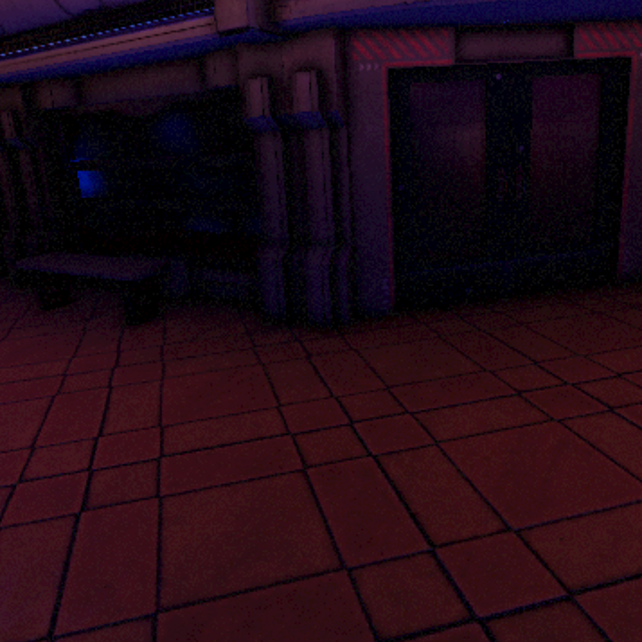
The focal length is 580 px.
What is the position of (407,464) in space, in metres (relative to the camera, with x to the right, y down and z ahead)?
(0.53, 0.87, 3.65)

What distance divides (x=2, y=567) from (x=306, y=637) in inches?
64.1

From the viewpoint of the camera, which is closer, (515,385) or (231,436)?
(231,436)

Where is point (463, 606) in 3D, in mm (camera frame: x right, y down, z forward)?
(610, 1223, 2617)

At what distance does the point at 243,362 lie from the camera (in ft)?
17.6

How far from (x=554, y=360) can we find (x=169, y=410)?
10.6ft

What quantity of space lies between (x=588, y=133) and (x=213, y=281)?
4.77 meters

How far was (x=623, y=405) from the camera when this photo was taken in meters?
4.20

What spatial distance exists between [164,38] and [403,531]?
510cm

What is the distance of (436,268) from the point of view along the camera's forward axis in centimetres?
644

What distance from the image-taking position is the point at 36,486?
365 cm

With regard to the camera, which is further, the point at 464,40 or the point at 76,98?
the point at 76,98

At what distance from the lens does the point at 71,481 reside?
12.1 ft

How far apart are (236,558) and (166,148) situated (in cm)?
575

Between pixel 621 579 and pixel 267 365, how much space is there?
322cm

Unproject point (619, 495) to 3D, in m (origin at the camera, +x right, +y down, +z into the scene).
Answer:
(1.62, 0.93, 3.27)

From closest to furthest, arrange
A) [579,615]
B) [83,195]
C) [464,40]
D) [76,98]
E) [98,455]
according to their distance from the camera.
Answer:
[579,615]
[98,455]
[464,40]
[76,98]
[83,195]

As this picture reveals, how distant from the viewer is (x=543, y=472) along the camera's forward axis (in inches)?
138

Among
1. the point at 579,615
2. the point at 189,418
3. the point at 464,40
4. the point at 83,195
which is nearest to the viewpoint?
the point at 579,615

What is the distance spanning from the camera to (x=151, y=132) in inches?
288

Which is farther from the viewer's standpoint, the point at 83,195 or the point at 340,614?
the point at 83,195

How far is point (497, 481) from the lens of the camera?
3.45 meters

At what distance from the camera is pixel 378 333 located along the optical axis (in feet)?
19.2
